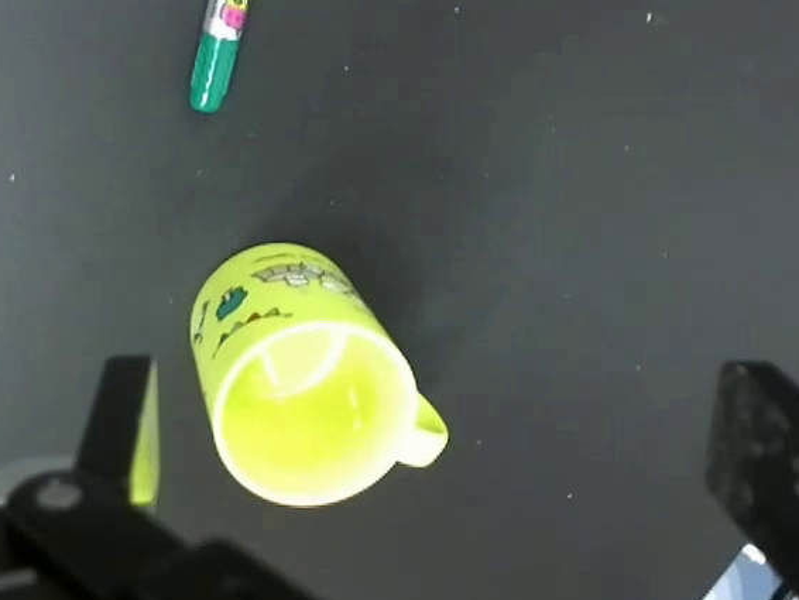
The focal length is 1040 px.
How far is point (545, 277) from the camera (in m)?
0.53
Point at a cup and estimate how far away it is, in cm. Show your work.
Position in the image: (311, 398)
Endpoints: (227, 259), (360, 492)
Span in the image = √((360 − 227)² + (492 − 259)²) = 268 px
Actual span ≈ 12.2 cm
Distance = focal length × actual span ÷ span in the image = 1040 × 12.2 ÷ 268 = 47.3 cm
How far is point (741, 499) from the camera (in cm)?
15.3
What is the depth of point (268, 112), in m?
0.48
